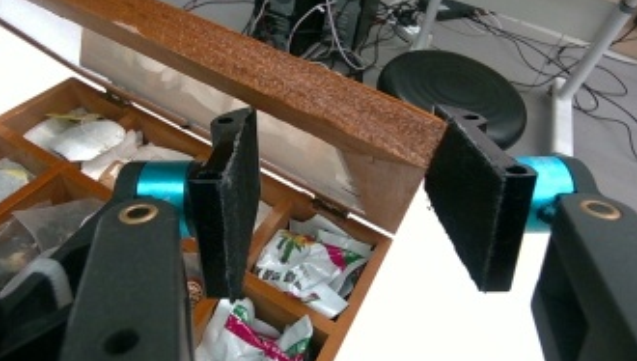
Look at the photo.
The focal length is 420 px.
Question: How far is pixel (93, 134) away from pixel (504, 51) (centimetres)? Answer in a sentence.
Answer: A straight line from pixel (93, 134) to pixel (504, 51) would be 201 centimetres long.

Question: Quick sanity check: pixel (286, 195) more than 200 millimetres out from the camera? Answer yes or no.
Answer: yes

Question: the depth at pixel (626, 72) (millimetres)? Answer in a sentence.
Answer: In this image, the depth of pixel (626, 72) is roughly 1957 millimetres.

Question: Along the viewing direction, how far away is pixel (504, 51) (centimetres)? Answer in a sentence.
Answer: Seen from the camera, pixel (504, 51) lies at a depth of 191 centimetres.

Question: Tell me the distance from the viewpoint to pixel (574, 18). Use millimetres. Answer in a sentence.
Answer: In this image, the depth of pixel (574, 18) is roughly 1431 millimetres.

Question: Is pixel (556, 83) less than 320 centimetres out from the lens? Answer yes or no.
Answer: yes

